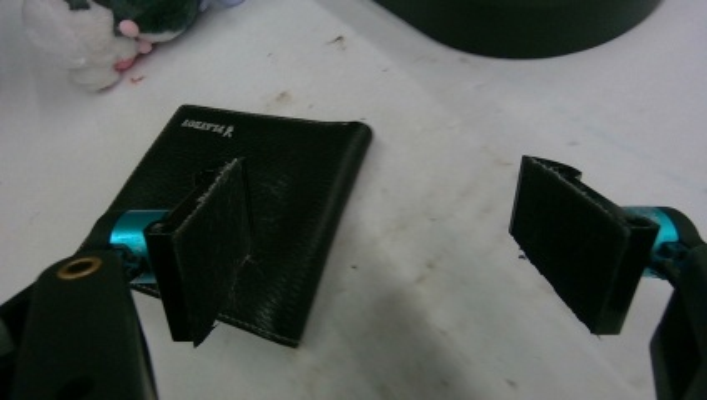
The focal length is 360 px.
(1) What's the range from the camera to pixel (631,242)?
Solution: about 0.068 meters
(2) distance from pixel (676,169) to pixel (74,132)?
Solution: about 0.314 meters
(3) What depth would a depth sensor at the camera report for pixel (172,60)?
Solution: about 0.239 meters
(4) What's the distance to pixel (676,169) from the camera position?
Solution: about 0.141 meters
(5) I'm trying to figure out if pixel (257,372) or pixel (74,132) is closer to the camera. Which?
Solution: pixel (257,372)
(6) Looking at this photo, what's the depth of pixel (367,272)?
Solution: about 0.146 meters
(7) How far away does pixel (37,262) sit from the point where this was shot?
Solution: about 0.182 meters
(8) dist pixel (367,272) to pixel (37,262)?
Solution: about 0.170 meters
